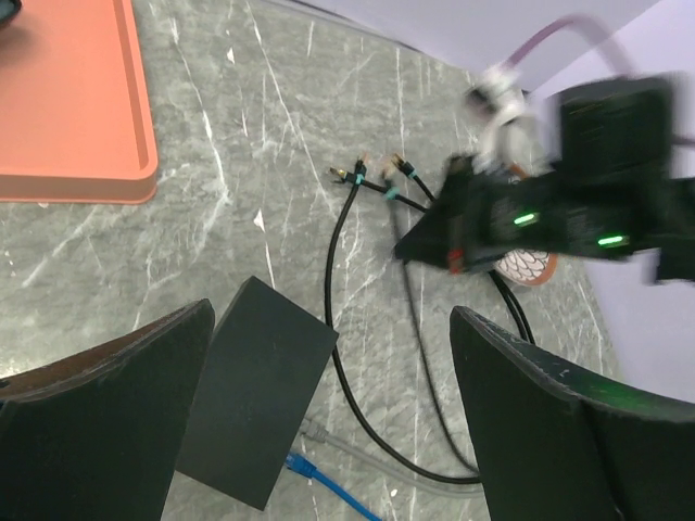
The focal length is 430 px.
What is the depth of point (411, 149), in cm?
58.4
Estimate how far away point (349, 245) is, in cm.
47.3
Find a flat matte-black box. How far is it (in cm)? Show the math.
Location: (255, 403)
Opposite edges: (210, 486), (290, 301)
Size in the image = sqrt((290 - 210)^2 + (486 - 301)^2) = 202 px
Actual size: about 15.7 cm
Distance = focal length * actual size / size in the image = 430 * 15.7 / 202 = 33.4 cm
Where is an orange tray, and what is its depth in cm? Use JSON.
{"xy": [65, 130], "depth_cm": 33.5}
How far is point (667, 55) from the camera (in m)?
0.67
